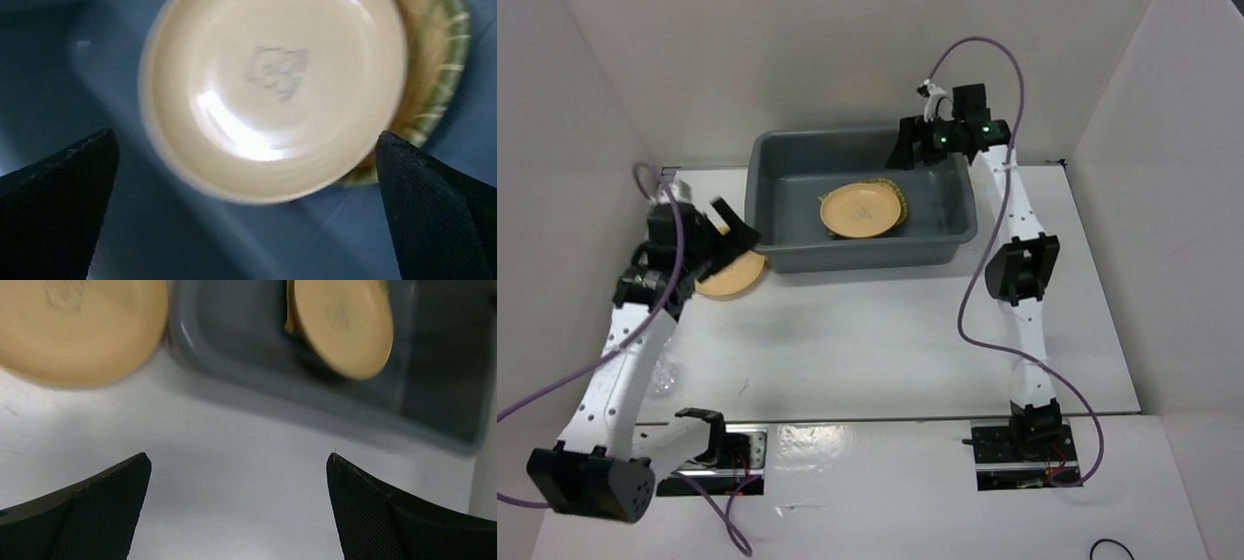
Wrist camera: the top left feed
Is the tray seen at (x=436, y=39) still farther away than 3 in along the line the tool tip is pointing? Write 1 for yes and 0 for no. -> 1
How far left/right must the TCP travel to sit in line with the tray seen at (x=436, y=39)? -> Right by 4.6 in.
